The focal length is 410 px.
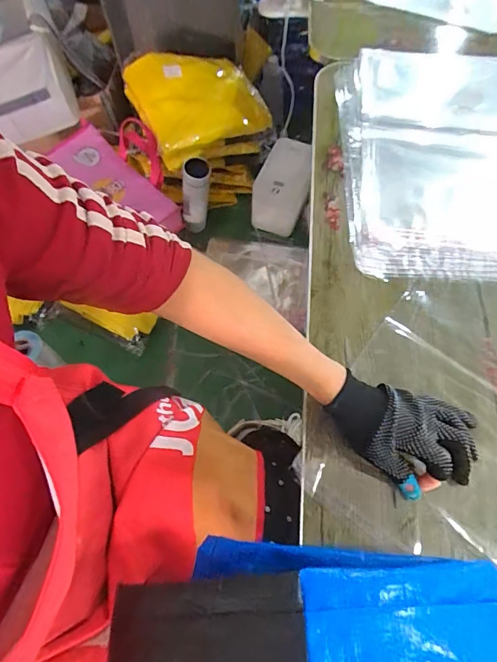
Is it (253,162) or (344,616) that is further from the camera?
(253,162)

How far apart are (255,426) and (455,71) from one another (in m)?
0.771

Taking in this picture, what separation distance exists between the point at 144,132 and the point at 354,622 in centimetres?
92.7

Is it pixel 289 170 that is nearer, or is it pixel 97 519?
pixel 97 519

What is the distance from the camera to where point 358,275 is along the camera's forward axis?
53.2cm

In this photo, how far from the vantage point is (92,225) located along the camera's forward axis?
0.950ft

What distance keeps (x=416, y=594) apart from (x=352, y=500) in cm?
11.9

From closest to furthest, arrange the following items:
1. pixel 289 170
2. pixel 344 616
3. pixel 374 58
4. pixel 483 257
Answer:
pixel 344 616, pixel 483 257, pixel 374 58, pixel 289 170

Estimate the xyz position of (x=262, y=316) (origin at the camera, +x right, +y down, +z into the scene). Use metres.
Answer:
(0.013, -0.014, 0.400)

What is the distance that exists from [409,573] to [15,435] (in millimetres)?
294

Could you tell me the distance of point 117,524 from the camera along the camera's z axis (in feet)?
1.479

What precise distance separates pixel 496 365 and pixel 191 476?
37.2cm

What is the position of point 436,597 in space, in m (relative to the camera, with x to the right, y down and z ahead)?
(0.139, 0.198, 0.307)

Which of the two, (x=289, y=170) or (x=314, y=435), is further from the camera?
(x=289, y=170)

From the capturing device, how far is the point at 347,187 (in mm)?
600

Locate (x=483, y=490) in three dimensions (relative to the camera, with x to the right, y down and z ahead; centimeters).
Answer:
(24.2, 16.4, 42.6)

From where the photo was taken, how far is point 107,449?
1.475 feet

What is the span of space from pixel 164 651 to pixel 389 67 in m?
0.893

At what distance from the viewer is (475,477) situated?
42.9cm

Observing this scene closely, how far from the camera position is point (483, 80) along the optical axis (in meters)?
0.782

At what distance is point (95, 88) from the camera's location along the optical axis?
3.112 feet

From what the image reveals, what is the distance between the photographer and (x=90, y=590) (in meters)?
0.411

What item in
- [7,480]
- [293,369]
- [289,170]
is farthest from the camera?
[289,170]
